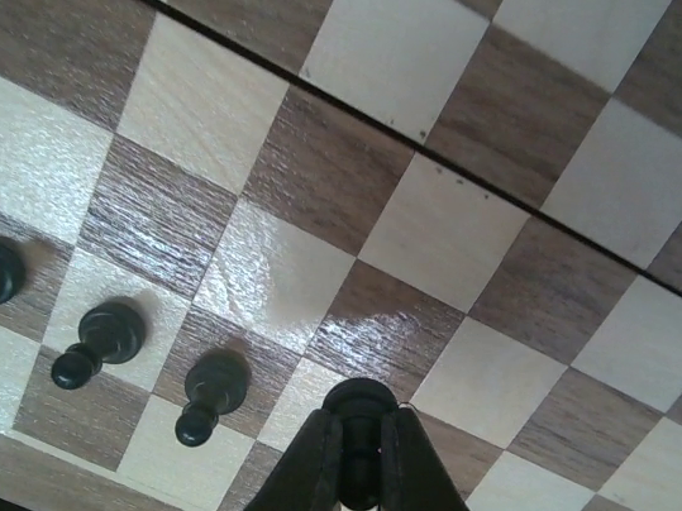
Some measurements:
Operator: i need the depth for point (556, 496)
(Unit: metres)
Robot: Close to 0.136 m.
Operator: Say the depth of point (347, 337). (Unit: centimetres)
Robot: Depth: 12.4 cm.
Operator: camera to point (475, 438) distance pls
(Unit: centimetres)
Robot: The depth is 13.1 cm.
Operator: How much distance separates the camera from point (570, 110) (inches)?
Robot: Maybe 4.2 in.
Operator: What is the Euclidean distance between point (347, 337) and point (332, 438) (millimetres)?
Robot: Estimated: 47 mm.
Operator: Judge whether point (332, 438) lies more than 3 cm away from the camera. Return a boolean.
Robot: True
